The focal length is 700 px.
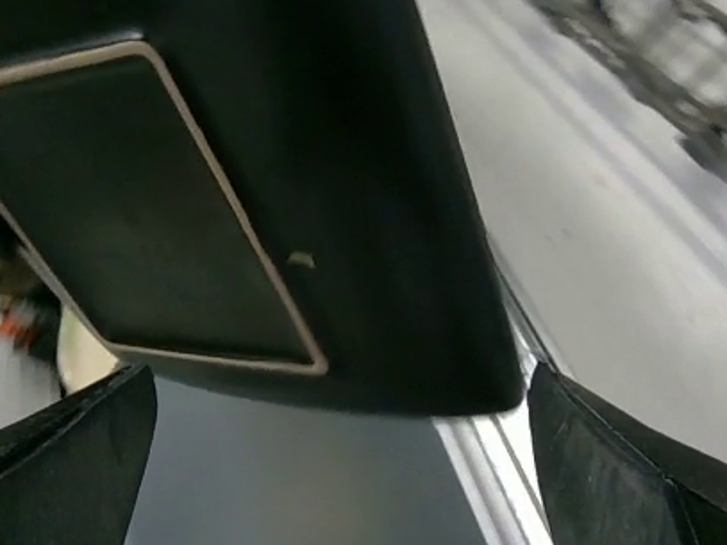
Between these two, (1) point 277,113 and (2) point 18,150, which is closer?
(1) point 277,113

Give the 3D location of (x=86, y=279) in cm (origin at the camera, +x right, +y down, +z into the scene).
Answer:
(-9.3, 0.2, 23.5)

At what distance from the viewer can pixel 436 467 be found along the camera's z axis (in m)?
0.48

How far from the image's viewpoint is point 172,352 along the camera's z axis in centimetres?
24.0

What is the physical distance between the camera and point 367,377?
20.3cm

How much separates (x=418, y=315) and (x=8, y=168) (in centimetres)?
13.4

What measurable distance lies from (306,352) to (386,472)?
0.33 metres

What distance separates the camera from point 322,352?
7.93 inches

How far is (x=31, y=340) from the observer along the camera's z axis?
2700 mm

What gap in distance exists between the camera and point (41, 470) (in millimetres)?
95

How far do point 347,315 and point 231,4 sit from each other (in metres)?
0.08

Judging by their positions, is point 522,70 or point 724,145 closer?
point 724,145

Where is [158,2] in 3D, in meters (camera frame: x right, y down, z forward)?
(-0.043, -0.056, 0.147)

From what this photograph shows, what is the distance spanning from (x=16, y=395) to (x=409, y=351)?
2.75m

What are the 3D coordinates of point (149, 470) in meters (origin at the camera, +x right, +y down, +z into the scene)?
(-0.226, 0.209, 0.731)

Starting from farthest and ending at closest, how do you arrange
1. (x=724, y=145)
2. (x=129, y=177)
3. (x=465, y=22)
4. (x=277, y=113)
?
(x=465, y=22)
(x=724, y=145)
(x=129, y=177)
(x=277, y=113)

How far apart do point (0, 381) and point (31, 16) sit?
8.988ft

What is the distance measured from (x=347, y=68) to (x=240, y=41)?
23 millimetres

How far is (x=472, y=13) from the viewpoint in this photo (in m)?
0.60

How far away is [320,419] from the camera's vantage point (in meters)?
0.57

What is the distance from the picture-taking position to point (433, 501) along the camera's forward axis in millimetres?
474

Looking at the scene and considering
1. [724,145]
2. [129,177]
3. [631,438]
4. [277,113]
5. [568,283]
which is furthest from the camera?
[568,283]

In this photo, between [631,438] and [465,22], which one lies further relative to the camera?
[465,22]
